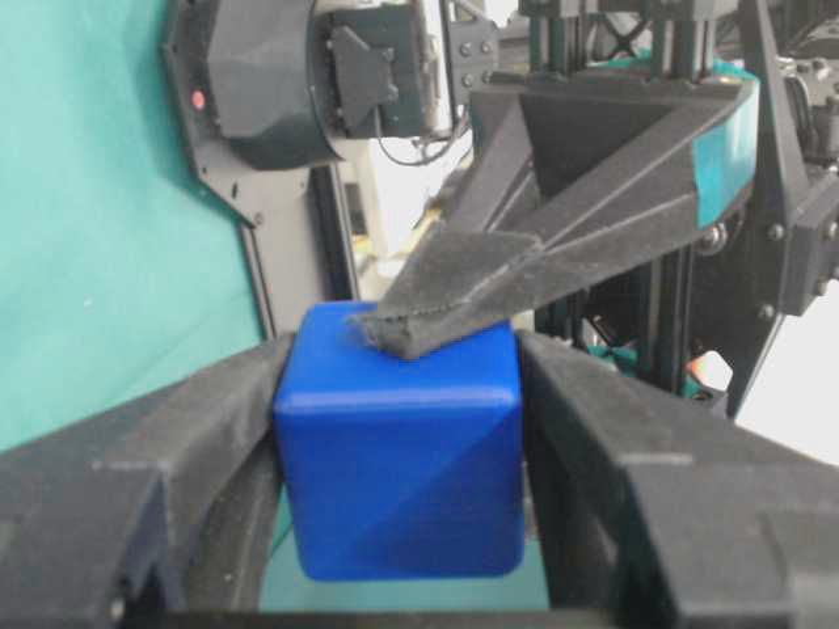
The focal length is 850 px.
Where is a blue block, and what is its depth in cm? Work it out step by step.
Location: (397, 452)
Opposite edges: (277, 444), (522, 438)
Apparent size = √((522 − 277)² + (444 − 438)²) = 245 px
True size ≈ 3.7 cm
Distance from the camera = focal length × true size / apparent size = 850 × 3.7 / 245 = 12.8 cm
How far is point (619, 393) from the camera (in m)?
0.117
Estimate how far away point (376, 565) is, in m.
0.139
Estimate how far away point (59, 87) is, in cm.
44.2
